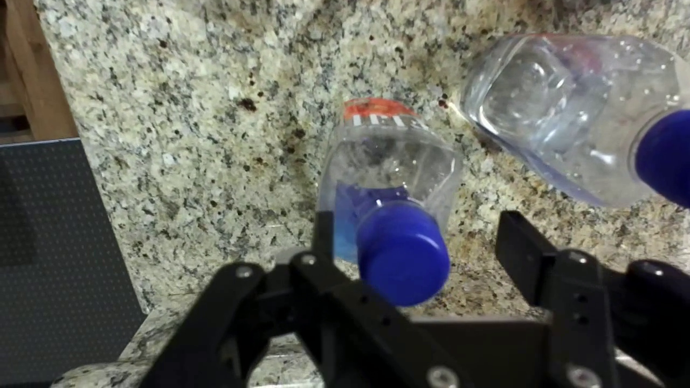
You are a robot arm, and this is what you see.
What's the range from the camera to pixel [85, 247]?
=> 1321 millimetres
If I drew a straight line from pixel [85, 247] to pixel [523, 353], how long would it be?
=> 1542 millimetres
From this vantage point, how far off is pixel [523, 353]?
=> 87 millimetres
